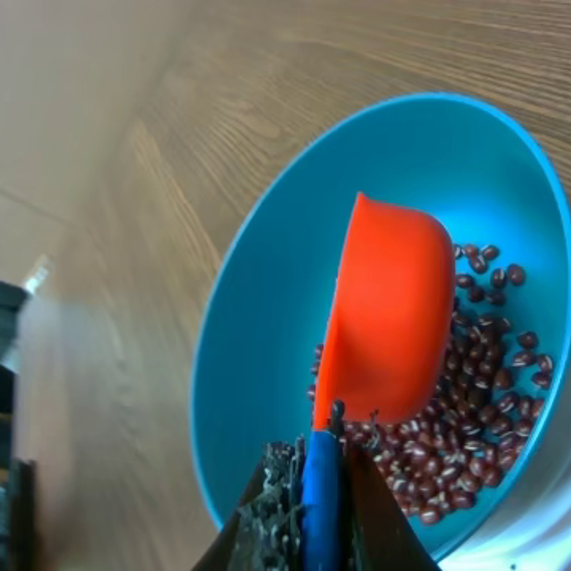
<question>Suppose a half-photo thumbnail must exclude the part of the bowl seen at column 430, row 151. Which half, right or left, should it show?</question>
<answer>left</answer>
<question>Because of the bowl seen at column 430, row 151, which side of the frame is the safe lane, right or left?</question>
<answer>left</answer>
